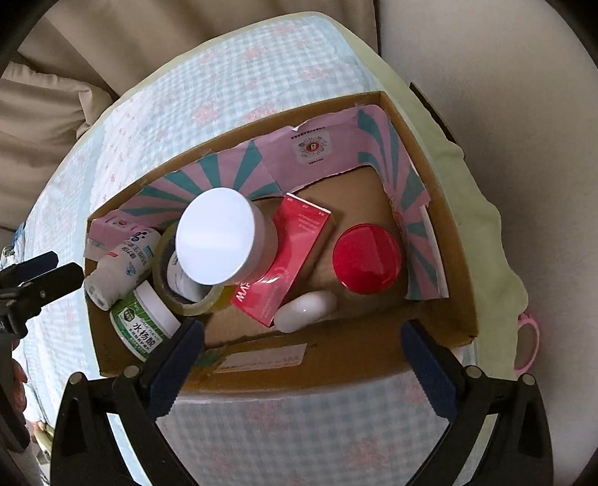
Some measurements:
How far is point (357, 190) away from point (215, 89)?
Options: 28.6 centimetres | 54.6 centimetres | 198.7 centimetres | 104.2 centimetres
28.6 centimetres
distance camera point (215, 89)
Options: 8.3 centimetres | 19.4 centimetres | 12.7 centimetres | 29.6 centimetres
29.6 centimetres
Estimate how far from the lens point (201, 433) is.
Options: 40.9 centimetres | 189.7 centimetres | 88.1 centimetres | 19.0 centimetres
19.0 centimetres
